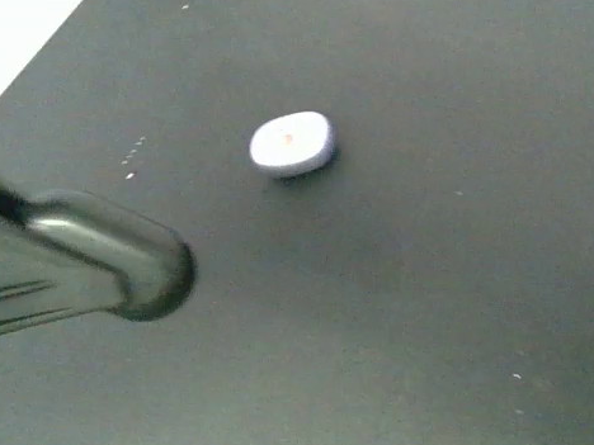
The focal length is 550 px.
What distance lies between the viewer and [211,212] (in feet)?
1.399

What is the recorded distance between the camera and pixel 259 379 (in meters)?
0.333

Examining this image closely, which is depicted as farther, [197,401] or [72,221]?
[197,401]

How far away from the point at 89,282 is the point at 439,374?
7.02 inches

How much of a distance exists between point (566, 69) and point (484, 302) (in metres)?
0.181

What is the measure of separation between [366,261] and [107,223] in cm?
17.0

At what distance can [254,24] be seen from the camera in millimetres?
541

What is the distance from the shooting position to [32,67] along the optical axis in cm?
68.0

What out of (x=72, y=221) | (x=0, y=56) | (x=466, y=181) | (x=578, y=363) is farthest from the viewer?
(x=0, y=56)

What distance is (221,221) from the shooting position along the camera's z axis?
417 millimetres

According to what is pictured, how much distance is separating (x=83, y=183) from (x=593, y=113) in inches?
16.49

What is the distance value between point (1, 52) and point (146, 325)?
506 mm

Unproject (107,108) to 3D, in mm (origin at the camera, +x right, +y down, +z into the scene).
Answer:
(-181, -111, 565)

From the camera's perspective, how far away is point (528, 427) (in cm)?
25.3

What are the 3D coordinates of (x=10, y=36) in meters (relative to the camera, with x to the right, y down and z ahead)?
(-0.350, -0.232, 0.734)

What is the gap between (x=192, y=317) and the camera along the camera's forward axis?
0.380 meters

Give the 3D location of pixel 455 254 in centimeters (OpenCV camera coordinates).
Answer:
(9.5, 1.9, 31.9)

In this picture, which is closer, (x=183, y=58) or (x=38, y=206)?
(x=38, y=206)

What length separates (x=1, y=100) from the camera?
66.4cm

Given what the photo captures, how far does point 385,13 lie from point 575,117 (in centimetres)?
20.4

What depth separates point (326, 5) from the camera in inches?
20.00

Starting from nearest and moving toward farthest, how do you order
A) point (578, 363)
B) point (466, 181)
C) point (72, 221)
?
point (72, 221) < point (578, 363) < point (466, 181)

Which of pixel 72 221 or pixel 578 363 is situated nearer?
pixel 72 221
